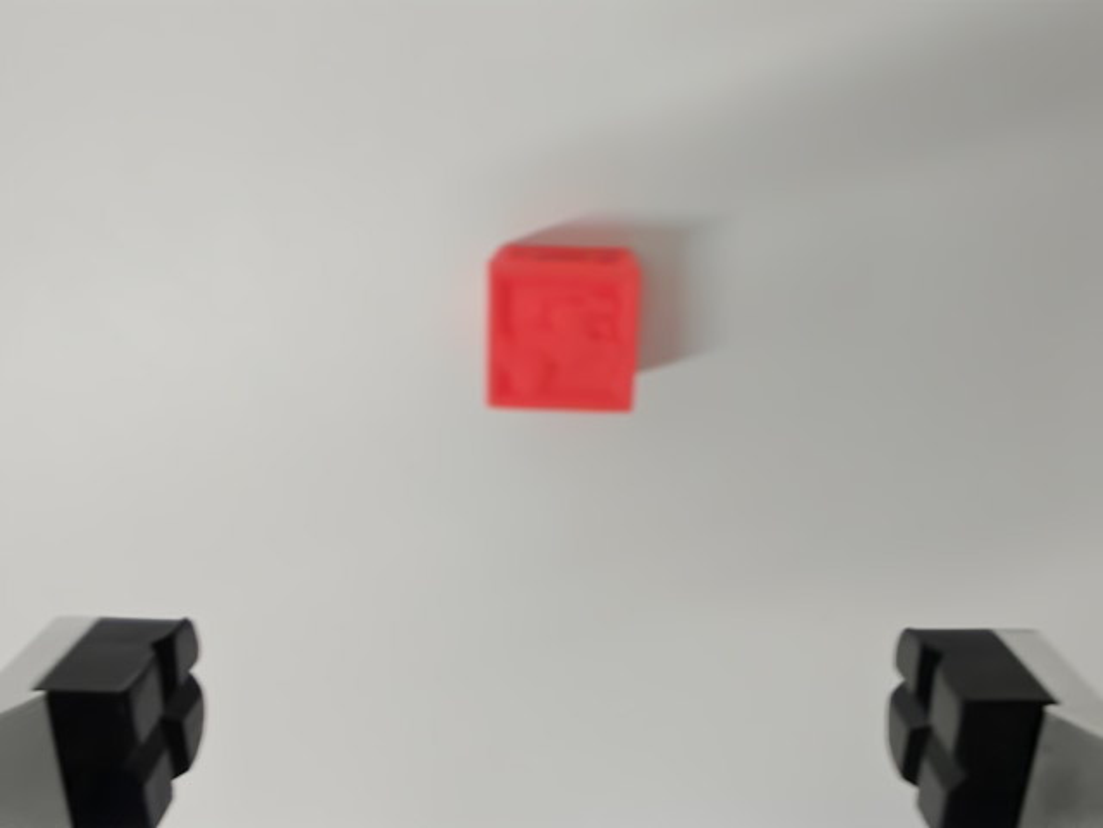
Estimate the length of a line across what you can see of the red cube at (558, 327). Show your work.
Real size ~ 5.2 cm
Endpoints: (490, 326), (636, 329)
Size in pixels = sqrt((636 - 490)**2 + (329 - 326)**2) = 146 px
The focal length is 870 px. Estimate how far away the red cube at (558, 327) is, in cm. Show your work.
Depth = focal length * real size / size in pixels = 870 * 5.2 / 146 = 31.0 cm
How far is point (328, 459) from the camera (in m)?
0.38
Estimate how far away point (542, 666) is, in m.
0.41
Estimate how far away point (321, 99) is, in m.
0.33
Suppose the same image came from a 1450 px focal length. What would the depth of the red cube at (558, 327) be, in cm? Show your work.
Depth = focal length * real size / size in pixels = 1450 * 5.2 / 146 = 51.6 cm
